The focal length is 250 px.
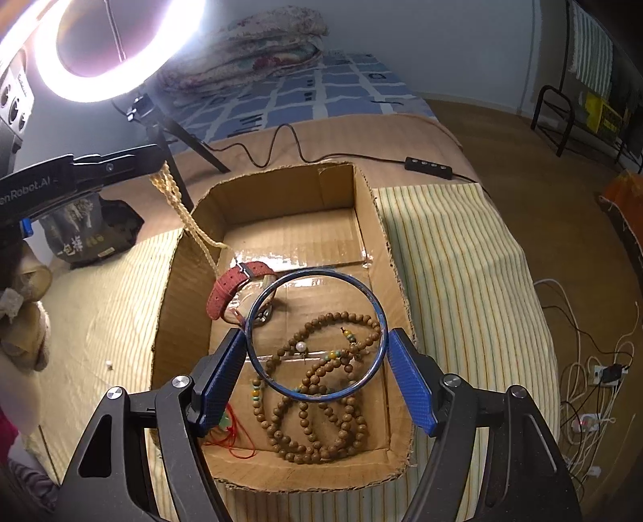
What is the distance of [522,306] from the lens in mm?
182

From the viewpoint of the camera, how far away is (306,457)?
13.0cm

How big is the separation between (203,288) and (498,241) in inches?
12.21

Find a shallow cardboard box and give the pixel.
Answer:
(363,224)

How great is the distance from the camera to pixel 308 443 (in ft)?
0.47

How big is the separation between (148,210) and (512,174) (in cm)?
121.2

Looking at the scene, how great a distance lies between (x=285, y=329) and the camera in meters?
0.20

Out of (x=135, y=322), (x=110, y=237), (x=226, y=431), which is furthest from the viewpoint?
(x=110, y=237)

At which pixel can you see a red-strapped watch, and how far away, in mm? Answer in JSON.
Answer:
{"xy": [230, 287], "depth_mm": 169}

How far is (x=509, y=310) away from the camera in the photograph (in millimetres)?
180

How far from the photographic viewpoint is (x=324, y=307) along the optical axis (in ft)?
0.69

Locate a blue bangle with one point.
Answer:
(316, 333)

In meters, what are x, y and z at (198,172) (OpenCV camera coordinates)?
(-0.215, -0.173, 0.393)

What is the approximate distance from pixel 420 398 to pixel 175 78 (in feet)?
4.03

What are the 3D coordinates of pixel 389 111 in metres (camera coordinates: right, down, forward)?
(0.155, -0.332, 0.438)

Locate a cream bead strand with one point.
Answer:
(183, 213)

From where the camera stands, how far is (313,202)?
10.34 inches

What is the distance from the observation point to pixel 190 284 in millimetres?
205

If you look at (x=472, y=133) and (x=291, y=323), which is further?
(x=472, y=133)

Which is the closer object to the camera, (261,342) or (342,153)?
(261,342)

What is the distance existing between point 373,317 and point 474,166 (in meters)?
0.92
